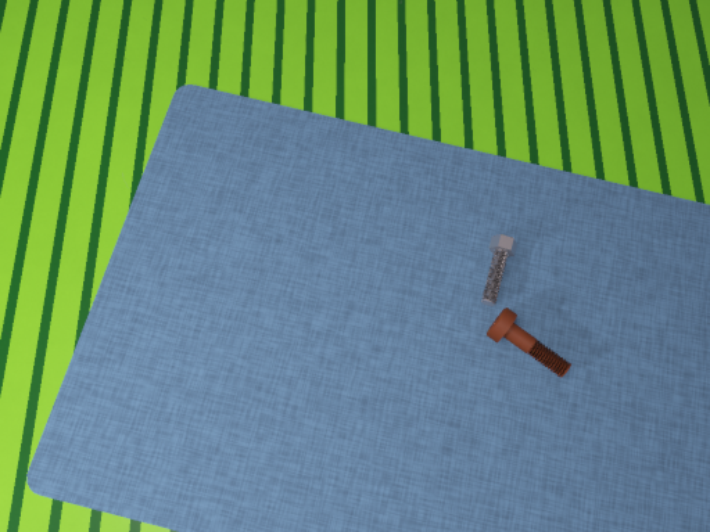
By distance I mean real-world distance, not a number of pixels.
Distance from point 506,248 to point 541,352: 7 cm
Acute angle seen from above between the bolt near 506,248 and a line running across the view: 72 degrees
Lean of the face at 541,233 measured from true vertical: 90 degrees
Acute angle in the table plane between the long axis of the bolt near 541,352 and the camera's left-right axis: 37 degrees
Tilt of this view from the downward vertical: 18 degrees
